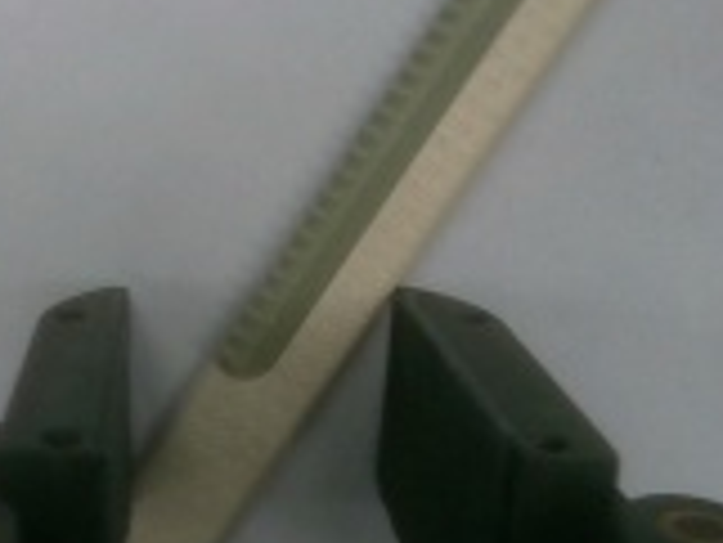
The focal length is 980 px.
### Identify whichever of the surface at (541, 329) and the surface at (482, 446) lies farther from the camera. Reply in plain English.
The more distant is the surface at (541, 329).

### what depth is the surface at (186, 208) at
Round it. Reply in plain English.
Estimated at 11 centimeters.

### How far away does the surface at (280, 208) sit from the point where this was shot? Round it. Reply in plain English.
It's roughly 11 centimeters from the lens.

